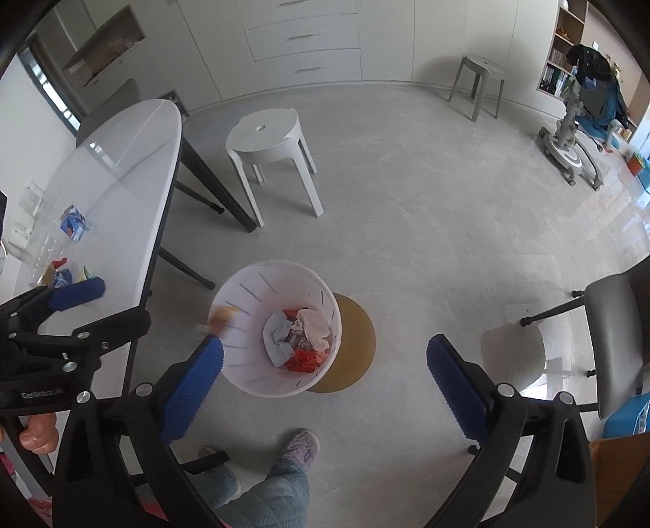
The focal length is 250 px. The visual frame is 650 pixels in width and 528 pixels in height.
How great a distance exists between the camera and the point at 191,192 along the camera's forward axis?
100.6 centimetres

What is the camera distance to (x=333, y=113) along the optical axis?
57.12 inches

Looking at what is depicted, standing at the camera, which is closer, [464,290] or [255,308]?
[255,308]

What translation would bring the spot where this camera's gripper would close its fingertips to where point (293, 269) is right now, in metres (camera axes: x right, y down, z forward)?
(-0.058, -0.035, 0.341)

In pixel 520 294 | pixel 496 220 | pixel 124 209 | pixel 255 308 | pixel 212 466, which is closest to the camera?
pixel 124 209

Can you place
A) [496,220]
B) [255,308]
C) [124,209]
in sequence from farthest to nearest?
[496,220]
[255,308]
[124,209]

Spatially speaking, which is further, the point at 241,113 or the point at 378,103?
the point at 241,113

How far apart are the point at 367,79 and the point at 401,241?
1.466 metres

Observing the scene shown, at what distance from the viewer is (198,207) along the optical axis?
1272 millimetres

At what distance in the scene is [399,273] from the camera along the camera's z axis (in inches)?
38.61

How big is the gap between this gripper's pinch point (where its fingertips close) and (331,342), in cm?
49.8

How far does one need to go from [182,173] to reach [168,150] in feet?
4.466

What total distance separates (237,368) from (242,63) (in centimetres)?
208.9

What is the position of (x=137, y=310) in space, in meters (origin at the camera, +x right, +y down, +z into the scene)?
(-0.108, 0.025, 0.115)

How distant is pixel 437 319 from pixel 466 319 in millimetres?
128

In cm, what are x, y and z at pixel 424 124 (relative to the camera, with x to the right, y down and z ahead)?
(64.8, -92.4, 132.0)

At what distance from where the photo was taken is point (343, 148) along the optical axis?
1.294 meters

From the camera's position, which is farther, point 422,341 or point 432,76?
point 432,76

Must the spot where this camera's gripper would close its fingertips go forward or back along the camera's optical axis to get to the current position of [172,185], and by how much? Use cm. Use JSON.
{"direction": "forward", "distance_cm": 17.2}

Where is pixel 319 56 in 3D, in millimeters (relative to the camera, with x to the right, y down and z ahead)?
(-32, -1575, 1373)

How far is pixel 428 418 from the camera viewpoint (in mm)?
749

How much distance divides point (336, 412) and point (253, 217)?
36.33 inches

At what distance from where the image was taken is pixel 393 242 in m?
1.036

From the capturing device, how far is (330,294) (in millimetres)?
424

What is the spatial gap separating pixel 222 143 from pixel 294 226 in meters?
0.950

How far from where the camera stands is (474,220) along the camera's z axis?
3.366 ft

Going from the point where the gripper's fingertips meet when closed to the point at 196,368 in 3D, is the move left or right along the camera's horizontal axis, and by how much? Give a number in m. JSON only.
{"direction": "left", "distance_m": 0.051}
